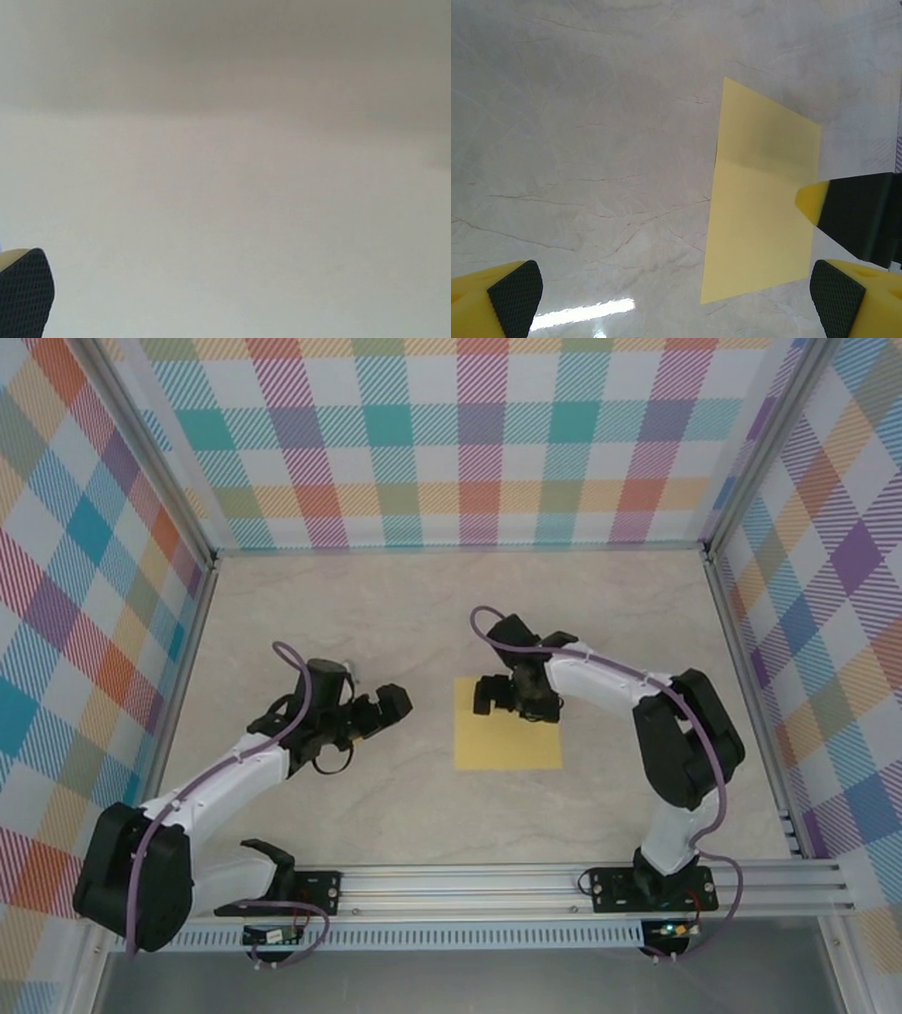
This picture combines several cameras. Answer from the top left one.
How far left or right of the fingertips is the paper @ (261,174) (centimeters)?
right by 0.3
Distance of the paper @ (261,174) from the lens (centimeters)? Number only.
12.7
